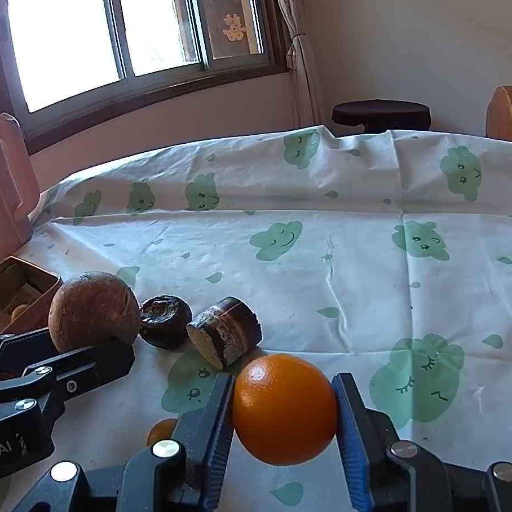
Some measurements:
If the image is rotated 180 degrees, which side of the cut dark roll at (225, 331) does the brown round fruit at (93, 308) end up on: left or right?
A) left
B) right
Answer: B)
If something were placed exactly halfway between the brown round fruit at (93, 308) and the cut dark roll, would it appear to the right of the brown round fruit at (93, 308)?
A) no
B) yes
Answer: B)
